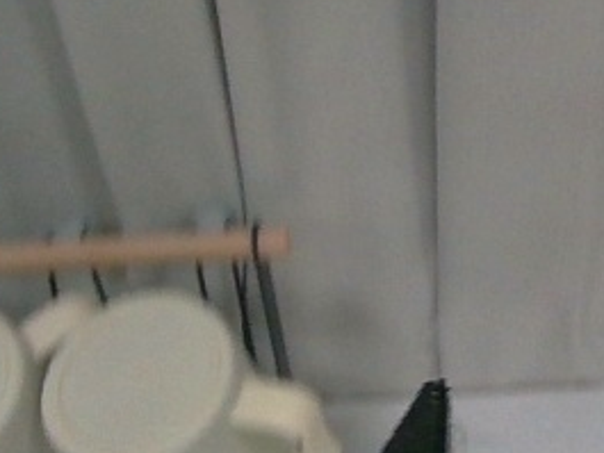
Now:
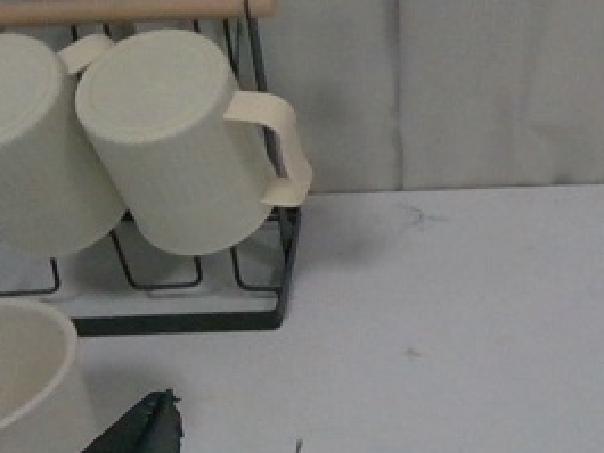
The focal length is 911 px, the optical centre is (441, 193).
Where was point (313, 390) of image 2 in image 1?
out of view
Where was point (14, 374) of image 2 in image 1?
out of view
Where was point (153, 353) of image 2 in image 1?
out of view
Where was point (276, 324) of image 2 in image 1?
out of view
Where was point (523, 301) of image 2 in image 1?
out of view
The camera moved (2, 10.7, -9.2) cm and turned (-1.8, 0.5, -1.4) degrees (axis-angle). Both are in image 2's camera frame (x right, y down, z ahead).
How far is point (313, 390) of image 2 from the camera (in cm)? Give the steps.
In image 1: out of view, so can't triangulate
Estimated depth ≈ 47.5 cm
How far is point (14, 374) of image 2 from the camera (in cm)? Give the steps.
In image 1: out of view, so can't triangulate
Estimated depth ≈ 40.9 cm
